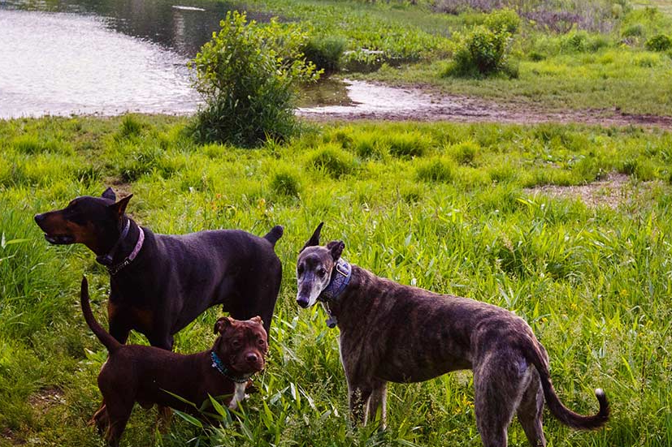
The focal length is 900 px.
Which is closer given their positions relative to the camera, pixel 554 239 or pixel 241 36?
pixel 554 239

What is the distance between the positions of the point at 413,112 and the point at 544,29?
13279 mm

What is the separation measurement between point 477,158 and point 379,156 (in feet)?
4.40

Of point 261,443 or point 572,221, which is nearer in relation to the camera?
point 261,443

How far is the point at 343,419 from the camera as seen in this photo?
14.4 feet

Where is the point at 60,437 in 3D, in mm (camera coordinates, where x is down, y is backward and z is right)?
(1098, -4719, -1406)

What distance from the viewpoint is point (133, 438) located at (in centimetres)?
461

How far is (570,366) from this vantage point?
16.1ft

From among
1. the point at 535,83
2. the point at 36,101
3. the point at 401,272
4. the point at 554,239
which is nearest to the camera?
the point at 401,272

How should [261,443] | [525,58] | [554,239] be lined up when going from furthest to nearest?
[525,58], [554,239], [261,443]

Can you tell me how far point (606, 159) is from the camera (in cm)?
1171

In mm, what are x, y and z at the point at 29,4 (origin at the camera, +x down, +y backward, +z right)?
(-7657, -31672, -10608)

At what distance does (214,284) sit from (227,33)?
7.95m

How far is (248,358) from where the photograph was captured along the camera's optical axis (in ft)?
13.3

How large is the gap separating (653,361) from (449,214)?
3.20 meters

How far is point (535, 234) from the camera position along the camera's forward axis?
7240 mm

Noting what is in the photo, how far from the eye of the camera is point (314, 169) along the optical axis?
10.7m

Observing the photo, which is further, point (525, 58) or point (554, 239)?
point (525, 58)

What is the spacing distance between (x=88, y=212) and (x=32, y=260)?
202 cm

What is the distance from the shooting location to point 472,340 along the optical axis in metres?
3.95

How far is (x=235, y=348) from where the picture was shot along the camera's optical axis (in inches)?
163

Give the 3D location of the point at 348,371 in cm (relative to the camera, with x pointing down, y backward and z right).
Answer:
(73, -442, 7)

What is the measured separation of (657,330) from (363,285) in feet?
7.07
